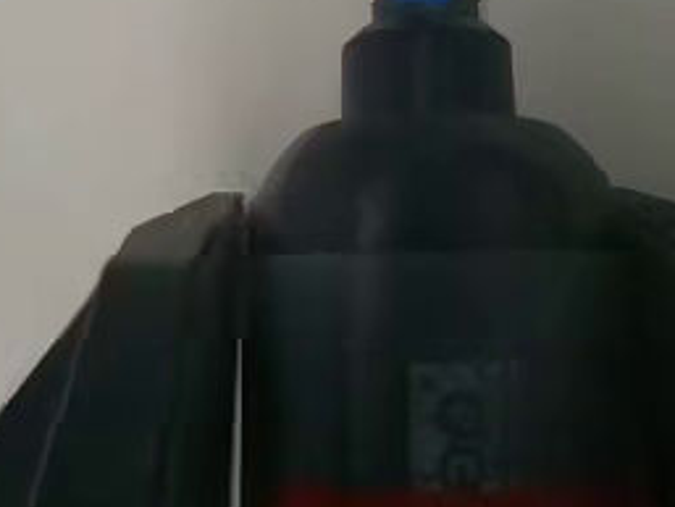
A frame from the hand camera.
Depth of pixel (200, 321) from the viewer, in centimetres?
7.8 cm
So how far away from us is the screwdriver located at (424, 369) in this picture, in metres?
0.081 m
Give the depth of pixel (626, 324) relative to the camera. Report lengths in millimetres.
86 mm
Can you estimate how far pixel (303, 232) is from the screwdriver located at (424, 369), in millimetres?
16 mm
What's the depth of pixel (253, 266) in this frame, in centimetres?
9.1 cm
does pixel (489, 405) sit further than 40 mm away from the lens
yes
